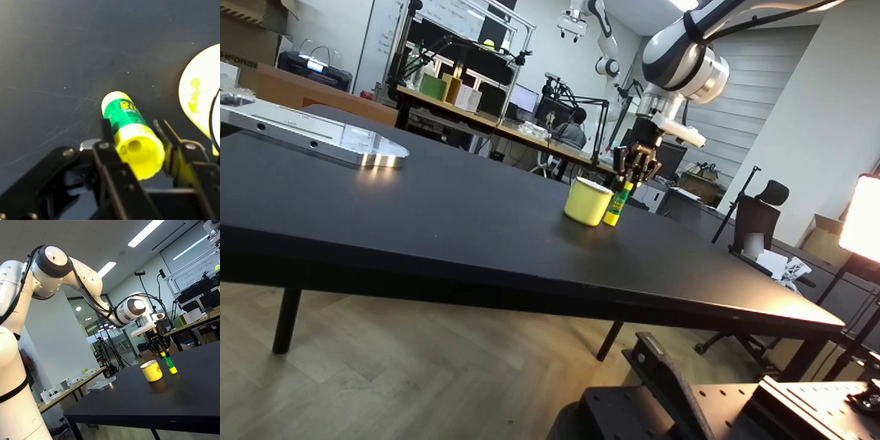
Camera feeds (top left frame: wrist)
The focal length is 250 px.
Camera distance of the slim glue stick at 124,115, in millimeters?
176

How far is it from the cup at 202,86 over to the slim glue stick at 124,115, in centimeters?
6.6

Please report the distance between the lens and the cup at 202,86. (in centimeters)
19.5

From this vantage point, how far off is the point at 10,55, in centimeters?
23.5

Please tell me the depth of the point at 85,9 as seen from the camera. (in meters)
0.228

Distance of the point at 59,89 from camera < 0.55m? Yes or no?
Yes

